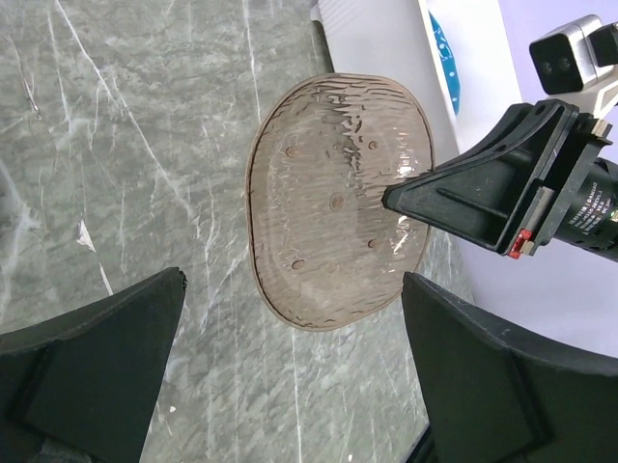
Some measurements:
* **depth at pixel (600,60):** 23.6 cm
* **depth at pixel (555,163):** 24.1 cm
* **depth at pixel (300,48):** 50.2 cm
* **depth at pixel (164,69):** 36.4 cm
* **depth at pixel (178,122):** 36.5 cm
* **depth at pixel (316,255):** 22.8 cm
